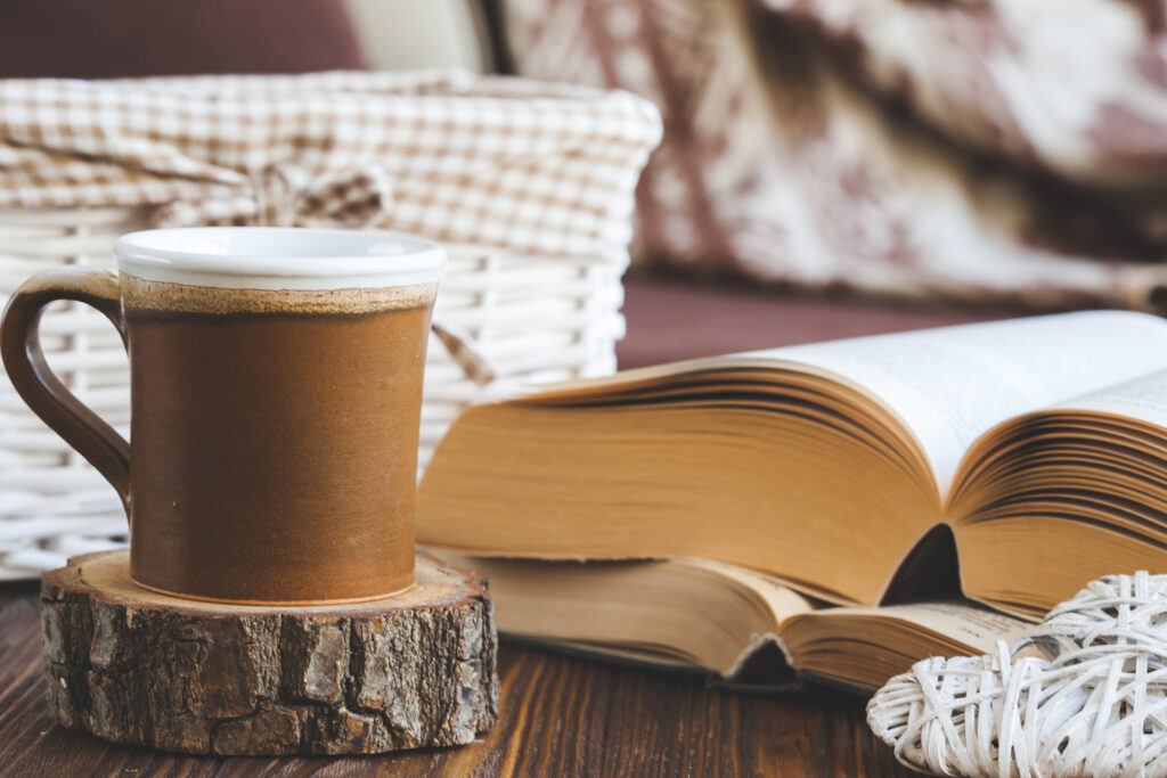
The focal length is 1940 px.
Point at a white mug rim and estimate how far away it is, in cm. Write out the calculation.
Location: (279, 256)
Endpoints: (113, 252), (445, 261)
Apparent size = √((445 - 113)² + (261 - 252)²) = 332 px
Actual size ≈ 8.7 cm
Distance from the camera = focal length × actual size / apparent size = 1940 × 8.7 / 332 = 50.8 cm
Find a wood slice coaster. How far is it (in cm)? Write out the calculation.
Location: (269, 666)
Endpoints: (45, 655), (496, 673)
Apparent size = √((496 - 45)² + (673 - 655)²) = 451 px
Actual size ≈ 11.8 cm
Distance from the camera = focal length × actual size / apparent size = 1940 × 11.8 / 451 = 50.8 cm
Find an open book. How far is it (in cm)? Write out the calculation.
Location: (727, 619)
Endpoints: (447, 557), (1021, 637)
Apparent size = √((1021 - 447)² + (637 - 557)²) = 580 px
Actual size ≈ 17.3 cm
Distance from the camera = focal length × actual size / apparent size = 1940 × 17.3 / 580 = 57.9 cm
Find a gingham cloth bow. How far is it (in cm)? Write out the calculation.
Location: (290, 199)
Endpoints: (154, 213), (392, 190)
Apparent size = √((392 - 154)² + (213 - 190)²) = 239 px
Actual size ≈ 8.1 cm
Distance from the camera = focal length × actual size / apparent size = 1940 × 8.1 / 239 = 65.7 cm
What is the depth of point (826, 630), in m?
0.56
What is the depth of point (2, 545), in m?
0.64
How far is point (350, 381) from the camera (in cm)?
50.9
